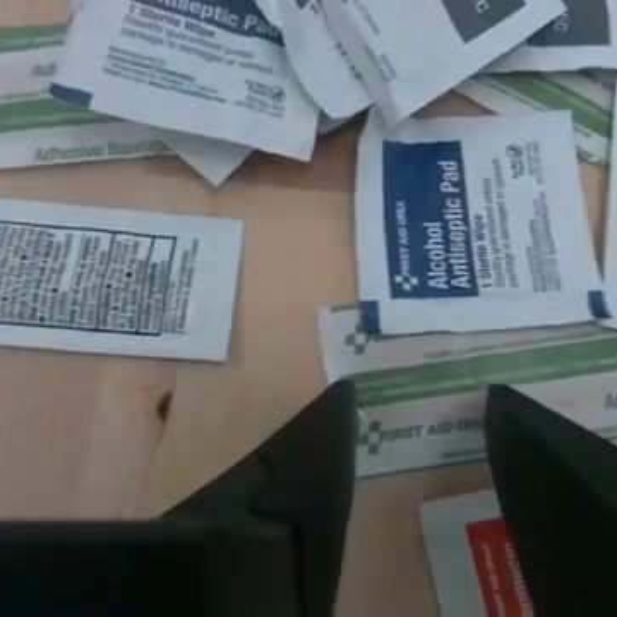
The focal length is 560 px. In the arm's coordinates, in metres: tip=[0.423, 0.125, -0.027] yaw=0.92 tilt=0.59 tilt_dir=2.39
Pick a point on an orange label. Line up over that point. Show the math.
Orange label: pixel (503, 590)
Going straight down, the gripper lands at: (423, 404)
Error right in the picture ≈ 0.011 m
Error up in the picture ≈ -0.032 m
Picture right, in the arm's axes = (cos(yaw), sin(yaw)) = (cos(0.92), sin(0.92)) = (0.606, 0.796)
Picture up, in the arm's axes = (-sin(yaw), cos(yaw)) = (-0.796, 0.606)
Move = error right × picture right + error up × picture up = 0.011 × (0.606, 0.796) + (-0.032) × (-0.796, 0.606) = (0.032, -0.011) m
Target = tip + move = (0.423, 0.125) + (0.032, -0.011) = (0.455, 0.114) m
Distance to move = √(0.032² + (-0.011)²) = 0.034 m
Lined up before the move (within 0.02 m)? 0.034 ≥ 0.02, so no
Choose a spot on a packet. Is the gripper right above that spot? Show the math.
Packet: pixel (477, 263)
Going straight down, the gripper lands at: (423, 404)
Error right in the picture ≈ 0.009 m
Error up in the picture ≈ 0.026 m
Picture right, in the arm's axes = (cos(yaw), sin(yaw)) = (cos(0.92), sin(0.92)) = (0.606, 0.796)
Picture up, in the arm's axes = (-sin(yaw), cos(yaw)) = (-0.796, 0.606)
Move = error right × picture right + error up × picture up = 0.009 × (0.606, 0.796) + 0.026 × (-0.796, 0.606) = (-0.015, 0.023) m
Target = tip + move = (0.423, 0.125) + (-0.015, 0.023) = (0.408, 0.148) m
Distance to move = √((-0.015)² + 0.023²) = 0.027 m
Lined up (within 0.02 m)? 0.027 ≥ 0.02, so no
